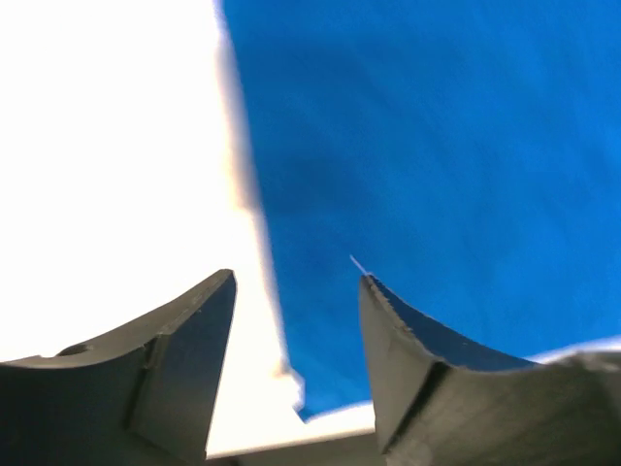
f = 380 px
pixel 126,307 observed depth:
22cm
pixel 183,97 observed depth:
18cm
pixel 150,184 observed depth:
20cm
pixel 17,284 observed depth:
21cm
